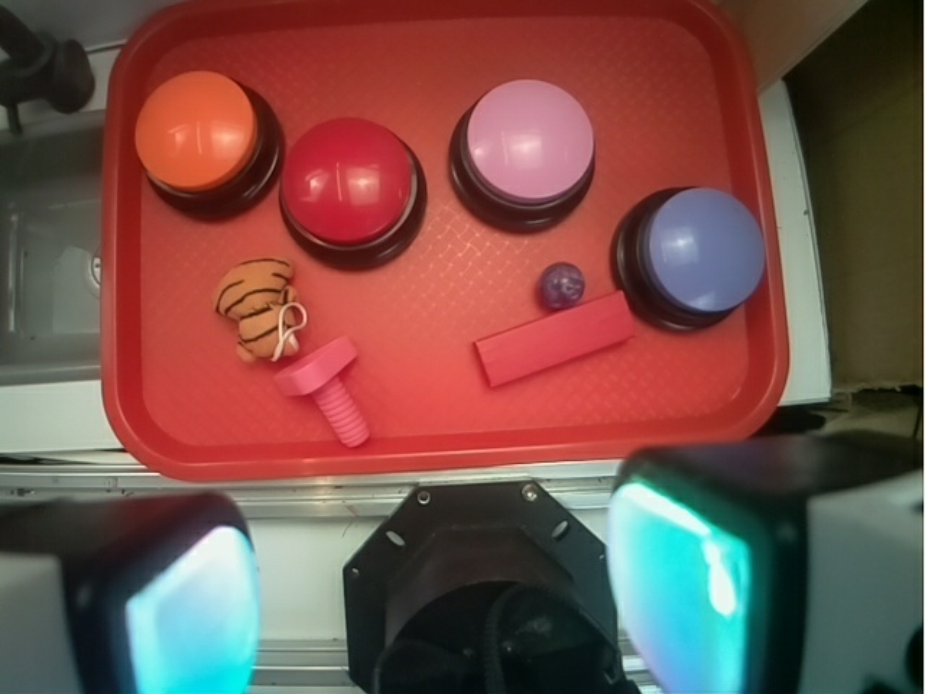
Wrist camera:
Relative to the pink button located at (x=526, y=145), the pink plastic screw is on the left in the image.
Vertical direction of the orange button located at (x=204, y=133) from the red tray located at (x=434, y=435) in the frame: up
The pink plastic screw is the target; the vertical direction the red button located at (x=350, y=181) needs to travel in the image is down.
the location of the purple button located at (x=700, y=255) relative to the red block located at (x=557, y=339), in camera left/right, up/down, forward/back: 3.0in right, 1.8in up and 0.6in back
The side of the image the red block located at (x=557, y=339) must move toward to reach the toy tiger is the left.
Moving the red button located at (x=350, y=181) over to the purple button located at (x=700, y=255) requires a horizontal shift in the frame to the right.
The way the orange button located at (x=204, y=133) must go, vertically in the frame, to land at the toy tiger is down.
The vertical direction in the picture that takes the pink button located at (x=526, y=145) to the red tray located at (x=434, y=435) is down.
